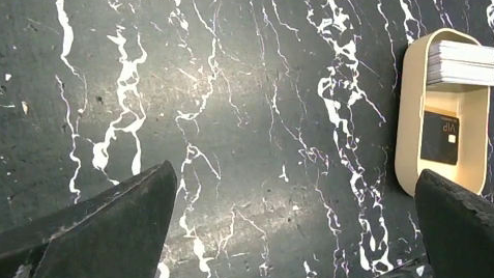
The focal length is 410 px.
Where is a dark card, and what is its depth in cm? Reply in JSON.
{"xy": [437, 144], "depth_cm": 47.5}
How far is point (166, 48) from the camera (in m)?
0.347
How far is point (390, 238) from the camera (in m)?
0.439
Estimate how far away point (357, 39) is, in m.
0.441
